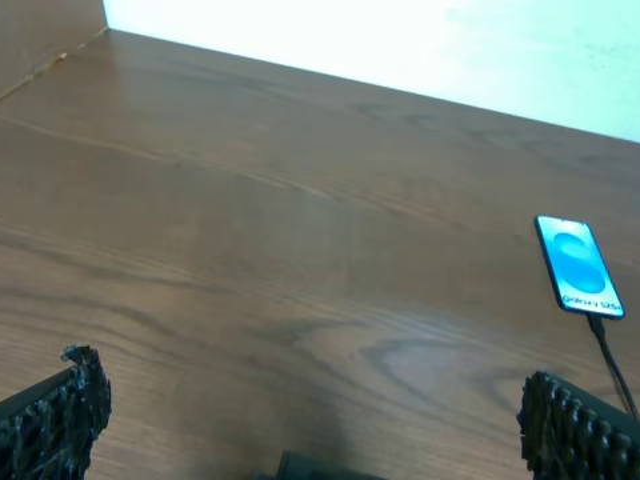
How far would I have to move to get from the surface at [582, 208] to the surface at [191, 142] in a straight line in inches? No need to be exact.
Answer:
23 inches.
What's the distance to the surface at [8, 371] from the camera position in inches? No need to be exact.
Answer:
15 inches.
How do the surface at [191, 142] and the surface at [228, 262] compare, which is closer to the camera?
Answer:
The surface at [228, 262].
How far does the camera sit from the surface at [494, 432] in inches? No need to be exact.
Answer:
15 inches.
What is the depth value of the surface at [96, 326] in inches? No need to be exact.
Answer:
16 inches.
